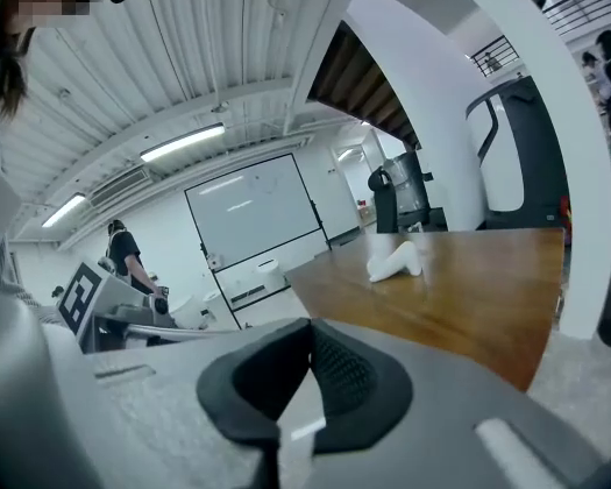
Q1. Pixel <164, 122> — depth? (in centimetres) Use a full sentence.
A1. Measured from the camera, pixel <164, 122> is 150.8cm away.

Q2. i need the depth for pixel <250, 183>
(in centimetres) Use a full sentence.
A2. Seen from the camera, pixel <250, 183> lies at a depth of 169.1cm.

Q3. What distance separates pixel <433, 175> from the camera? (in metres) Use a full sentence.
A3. The camera is separated from pixel <433, 175> by 1.069m.

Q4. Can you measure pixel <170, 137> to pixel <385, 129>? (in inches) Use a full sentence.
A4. A straight line from pixel <170, 137> to pixel <385, 129> would be 137.5in long.

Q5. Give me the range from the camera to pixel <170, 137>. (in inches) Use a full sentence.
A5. From where the picture was taken, pixel <170, 137> is about 79.0in away.

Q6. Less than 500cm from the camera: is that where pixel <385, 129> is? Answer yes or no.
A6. Yes.

